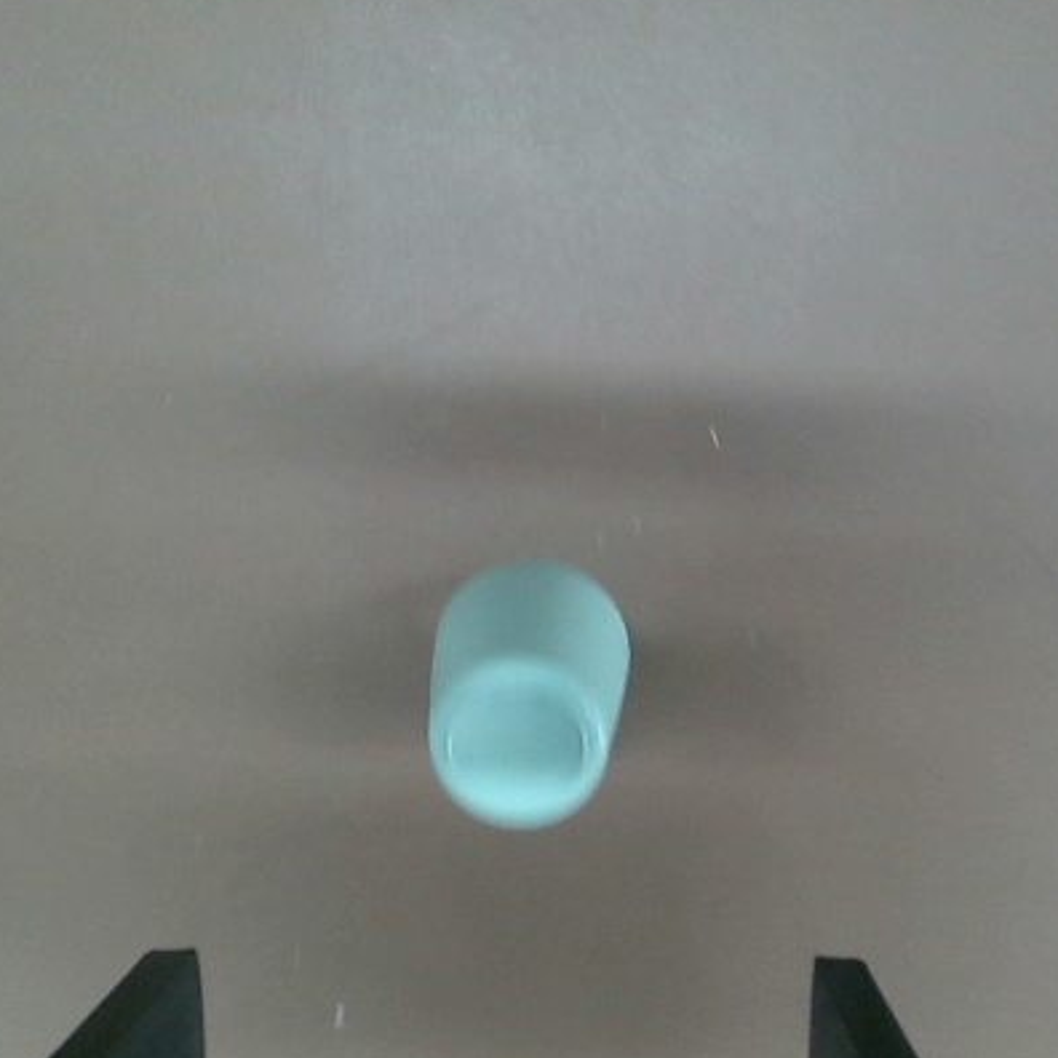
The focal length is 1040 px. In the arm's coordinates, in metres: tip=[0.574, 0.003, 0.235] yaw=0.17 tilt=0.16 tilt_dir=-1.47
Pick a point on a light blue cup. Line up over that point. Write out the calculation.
Light blue cup: at (530, 666)
Going straight down, the gripper lands at: (552, 643)
Gap right in the image ≈ -0.007 m
Gap up in the image ≈ -0.003 m
Image right, in the arm's axes = (cos(yaw), sin(yaw)) = (cos(0.17), sin(0.17)) = (0.986, 0.169)
Image up, in the arm's axes = (-sin(yaw), cos(yaw)) = (-0.169, 0.986)
Move = gap right × image right + gap up × image up = -0.007 × (0.986, 0.169) + (-0.003) × (-0.169, 0.986) = (-0.006, -0.004) m
New position = tip + move = (0.574, 0.003) + (-0.006, -0.004) = (0.568, -0.001) m
Length of the move = √((-0.006)² + (-0.004)²) = 0.007 m
Lined up to begin with (within 0.02 m)? 0.007 < 0.02, so yes
